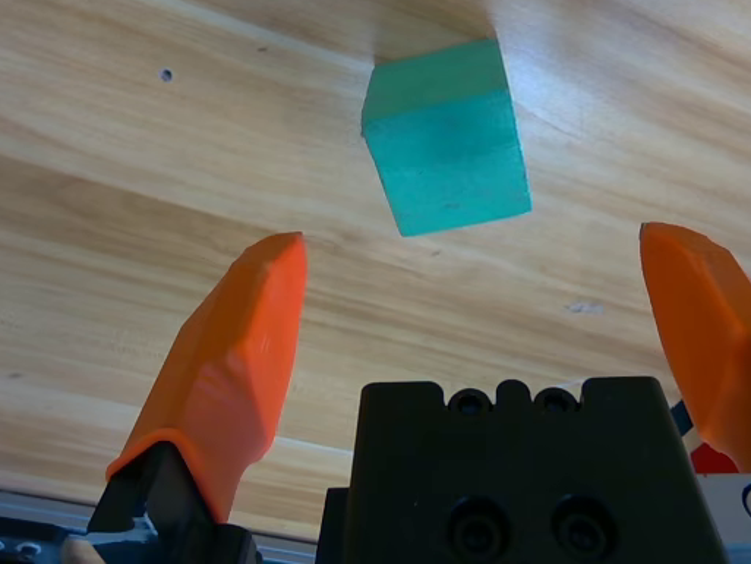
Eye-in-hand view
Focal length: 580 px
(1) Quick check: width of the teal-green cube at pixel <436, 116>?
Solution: The teal-green cube at pixel <436, 116> is roughly 3.9 centimetres across.
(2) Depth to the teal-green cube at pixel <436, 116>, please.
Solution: The depth of the teal-green cube at pixel <436, 116> is 15.1 centimetres.
